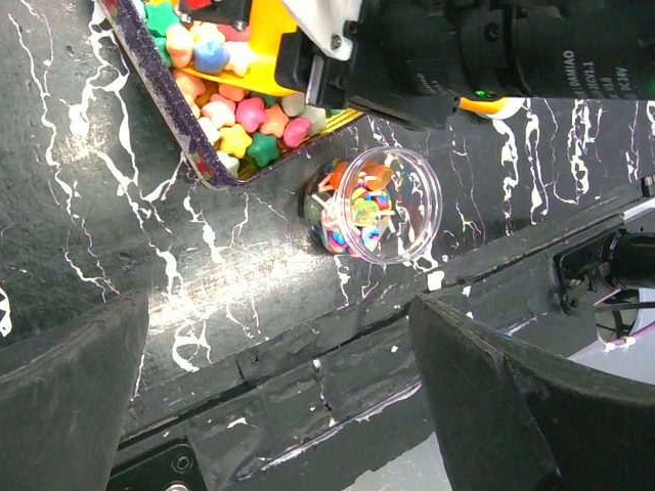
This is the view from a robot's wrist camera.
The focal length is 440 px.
- the surface at (78, 457) depth: 9.4cm
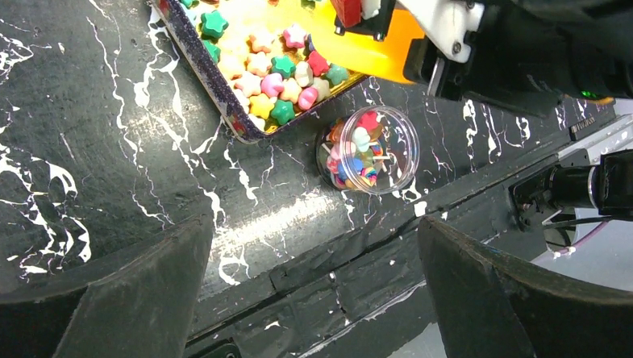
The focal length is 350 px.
- the surface at (276, 324) depth: 33.9cm
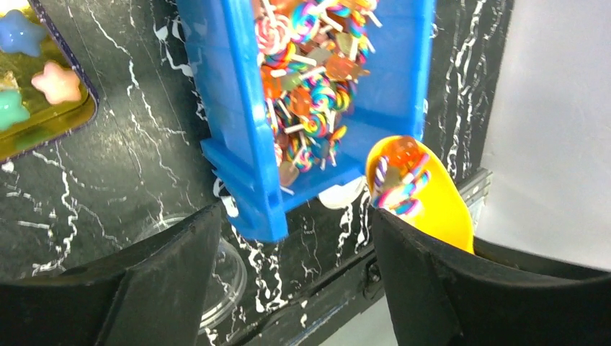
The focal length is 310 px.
- the surface at (288, 293) depth: 41.5cm
